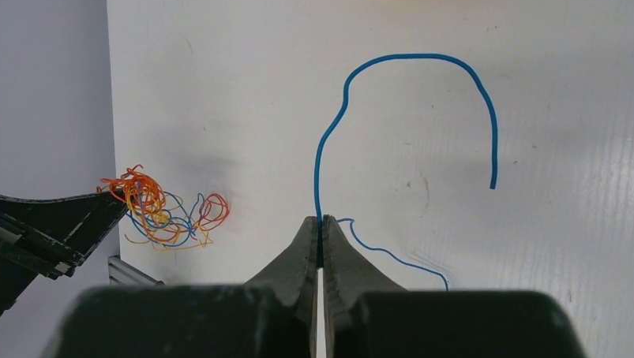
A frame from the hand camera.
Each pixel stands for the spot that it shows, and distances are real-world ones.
Q1. What is the direct line distance between the spot at 206,97 and the spot at 160,75? Answer in a sentence.
A1. A string stretched from the spot at 206,97 to the spot at 160,75 would measure 11.8 cm.

Q2. Find the distance between the spot at 429,344 and the spot at 199,131. Answer in a sentence.
A2. The actual distance between the spot at 429,344 and the spot at 199,131 is close to 48.6 cm.

Q3. In this picture, how far from the camera is the spot at 160,75? Answer in a sentence.
A3. The depth at the spot at 160,75 is 52.0 cm.

